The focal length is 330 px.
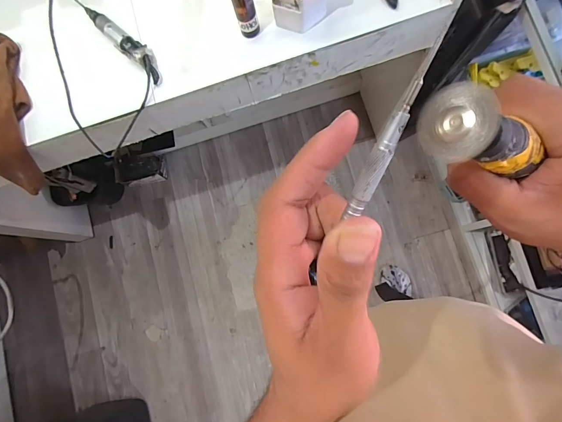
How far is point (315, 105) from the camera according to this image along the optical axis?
1389mm

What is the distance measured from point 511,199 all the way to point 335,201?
9.8 centimetres

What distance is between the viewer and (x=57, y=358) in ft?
4.411

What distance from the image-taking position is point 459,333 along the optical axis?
0.274m

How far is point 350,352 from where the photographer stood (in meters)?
0.144

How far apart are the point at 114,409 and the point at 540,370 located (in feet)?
4.506

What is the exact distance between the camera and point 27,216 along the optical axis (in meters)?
1.062

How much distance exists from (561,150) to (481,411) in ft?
0.483

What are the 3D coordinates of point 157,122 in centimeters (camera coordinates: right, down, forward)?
(-26.6, -19.0, 73.0)

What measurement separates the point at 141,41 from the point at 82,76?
0.150 meters

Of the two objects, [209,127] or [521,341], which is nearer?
[521,341]

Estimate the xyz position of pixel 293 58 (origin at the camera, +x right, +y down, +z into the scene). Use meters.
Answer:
(0.023, -0.291, 0.649)

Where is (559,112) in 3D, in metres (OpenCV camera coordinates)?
(0.132, -0.047, 0.159)

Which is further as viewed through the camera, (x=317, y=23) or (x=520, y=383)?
(x=317, y=23)

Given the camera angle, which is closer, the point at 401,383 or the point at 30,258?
the point at 401,383

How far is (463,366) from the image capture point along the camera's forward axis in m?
0.227

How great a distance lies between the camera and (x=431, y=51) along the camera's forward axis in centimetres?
75.3

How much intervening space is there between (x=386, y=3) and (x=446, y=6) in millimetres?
112

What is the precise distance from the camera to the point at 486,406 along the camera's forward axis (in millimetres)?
186

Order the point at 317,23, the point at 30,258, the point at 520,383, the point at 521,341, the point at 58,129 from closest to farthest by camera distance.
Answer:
the point at 520,383 < the point at 521,341 < the point at 317,23 < the point at 58,129 < the point at 30,258

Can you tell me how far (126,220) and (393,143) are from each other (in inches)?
57.82

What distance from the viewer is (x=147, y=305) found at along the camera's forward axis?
4.521ft

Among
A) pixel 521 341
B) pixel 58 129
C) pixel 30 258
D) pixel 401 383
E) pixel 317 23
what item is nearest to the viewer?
pixel 401 383
